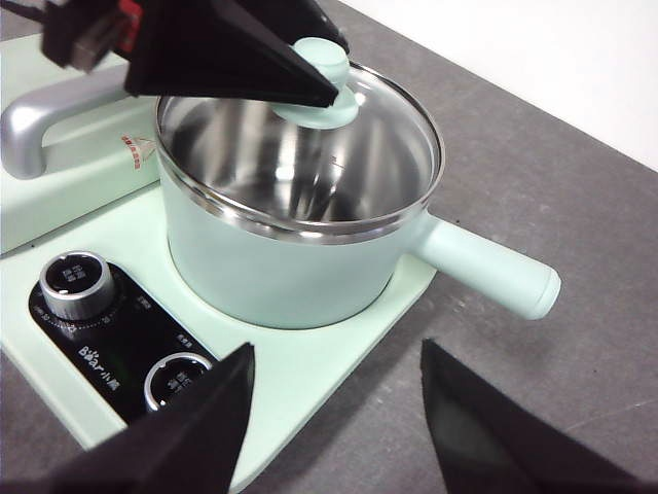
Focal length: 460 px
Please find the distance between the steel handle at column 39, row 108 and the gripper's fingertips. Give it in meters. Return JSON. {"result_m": 0.227}
